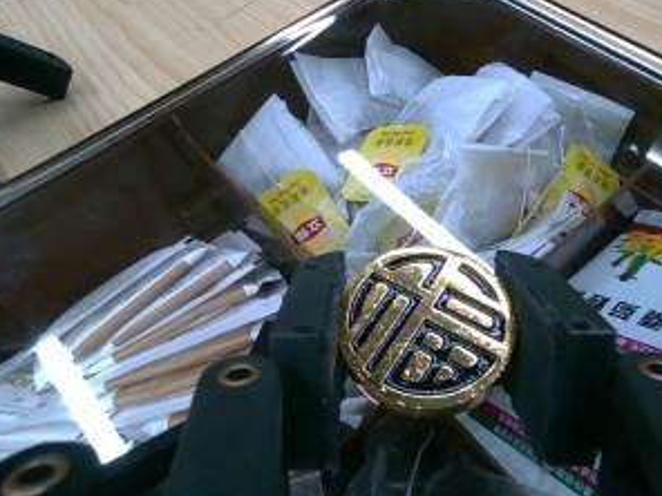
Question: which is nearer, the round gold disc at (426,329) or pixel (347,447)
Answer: The round gold disc at (426,329)

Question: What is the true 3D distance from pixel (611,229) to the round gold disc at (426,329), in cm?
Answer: 11.5 cm

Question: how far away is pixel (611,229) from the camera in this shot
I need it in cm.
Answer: 16.5 cm

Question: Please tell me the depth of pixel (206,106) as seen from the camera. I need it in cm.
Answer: 18.2 cm

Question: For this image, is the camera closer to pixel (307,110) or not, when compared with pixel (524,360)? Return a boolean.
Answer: False

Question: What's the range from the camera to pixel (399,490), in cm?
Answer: 10.4 cm

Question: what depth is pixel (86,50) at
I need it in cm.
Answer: 31.4 cm

